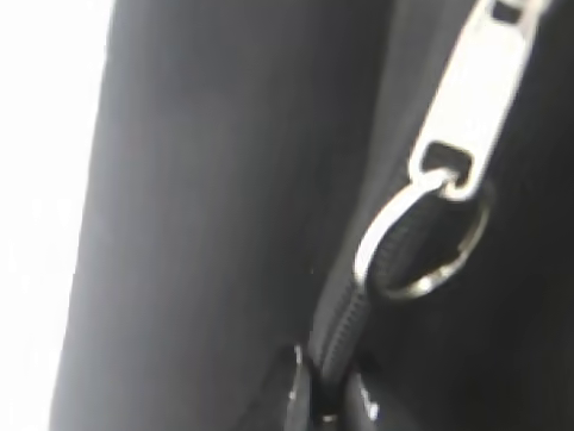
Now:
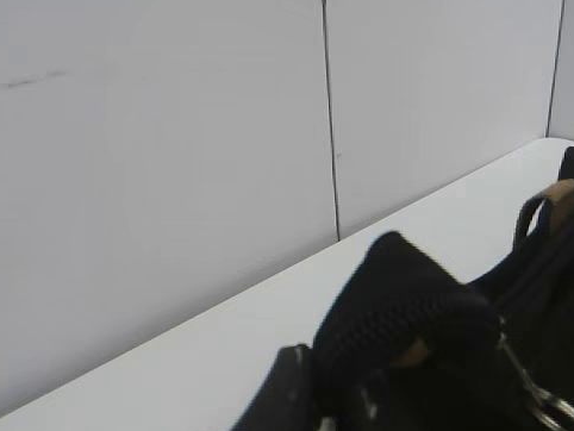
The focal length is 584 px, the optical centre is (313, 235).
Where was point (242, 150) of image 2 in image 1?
out of view
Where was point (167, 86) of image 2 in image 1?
out of view
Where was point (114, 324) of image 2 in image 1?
out of view
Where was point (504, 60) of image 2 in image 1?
out of view
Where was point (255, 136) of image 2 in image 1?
out of view
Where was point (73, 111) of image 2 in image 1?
out of view
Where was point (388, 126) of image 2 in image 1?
out of view
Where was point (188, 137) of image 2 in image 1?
out of view
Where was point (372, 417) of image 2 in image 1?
on the gripper
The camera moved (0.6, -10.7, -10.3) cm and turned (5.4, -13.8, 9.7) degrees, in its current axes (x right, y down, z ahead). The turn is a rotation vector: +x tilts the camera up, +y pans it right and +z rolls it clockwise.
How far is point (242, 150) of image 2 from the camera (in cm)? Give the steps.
In image 1: out of view, so can't triangulate
Depth by eye ≈ 53.3 cm
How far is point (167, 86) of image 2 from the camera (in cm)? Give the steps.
In image 1: out of view, so can't triangulate
Depth by eye ≈ 46.5 cm
